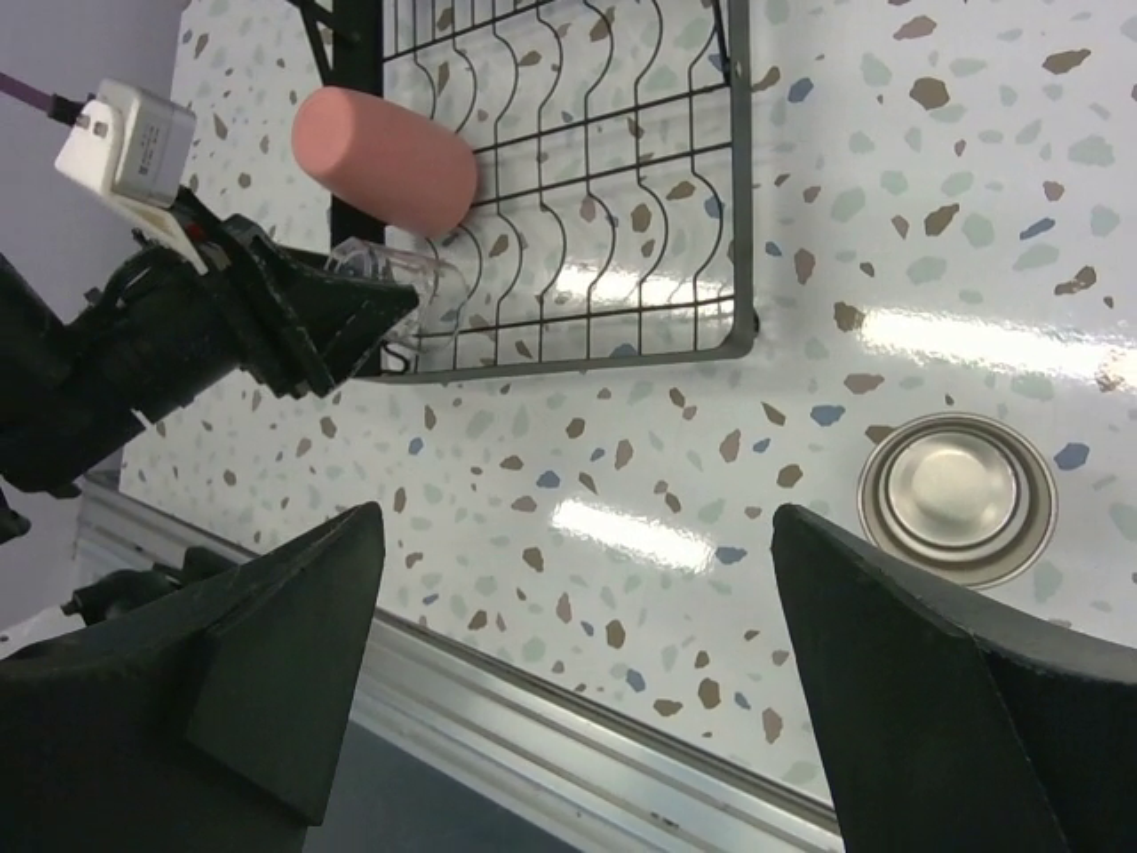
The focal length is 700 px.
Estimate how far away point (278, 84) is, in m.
0.618
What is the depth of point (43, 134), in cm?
63.8
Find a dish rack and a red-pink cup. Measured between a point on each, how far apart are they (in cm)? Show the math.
Dish rack: at (601, 249), depth: about 47.1 cm
Red-pink cup: at (384, 159), depth: about 41.9 cm
Gap in the image plane: about 13.8 cm
Depth gap = 47.1 - 41.9 = 5.2 cm
Total distance = sqrt(gap in the image plane^2 + depth gap^2) = sqrt(13.8^2 + 5.2^2) = 14.7 cm
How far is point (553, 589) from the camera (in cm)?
48.6
